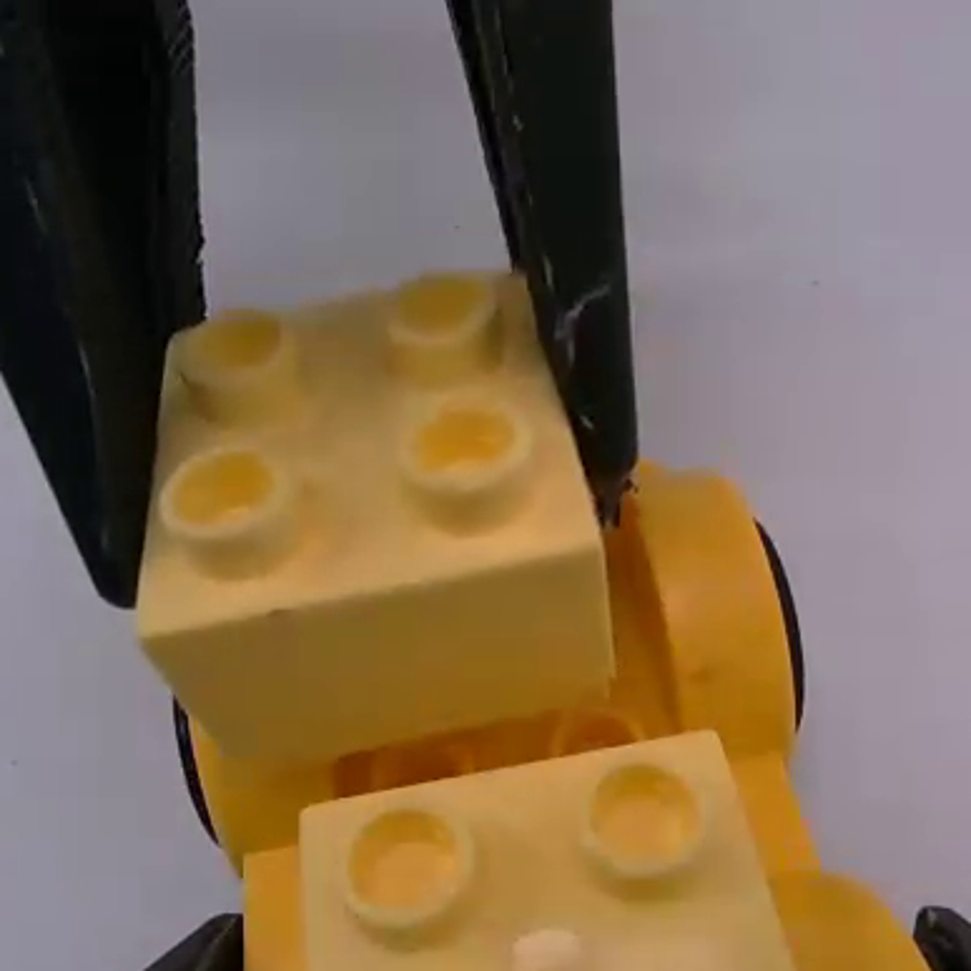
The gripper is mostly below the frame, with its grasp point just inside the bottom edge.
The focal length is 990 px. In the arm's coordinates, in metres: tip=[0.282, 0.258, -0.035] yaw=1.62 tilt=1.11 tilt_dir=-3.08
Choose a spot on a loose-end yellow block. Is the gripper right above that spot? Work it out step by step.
Loose-end yellow block: at (365, 535)
Going straight down, the gripper lands at: (589, 969)
Gap right in the picture: about -0.014 m
Gap up in the picture: about 0.015 m
Picture right, in the arm's axes = (cos(yaw), sin(yaw)) = (cos(1.62), sin(1.62)) = (-0.049, 0.999)
Picture up, in the arm's axes = (-sin(yaw), cos(yaw)) = (-0.999, -0.049)
Move = gap right * picture right + gap up * picture up = -0.014 * (-0.049, 0.999) + 0.015 * (-0.999, -0.049) = (-0.014, -0.015) m
Target = tip + move = (0.282, 0.258) + (-0.014, -0.015) = (0.268, 0.243) m
Length of the move = sqrt((-0.014)^2 + (-0.015)^2) = 0.021 m
Lined up (within 0.02 m)? 0.021 >= 0.02, so no
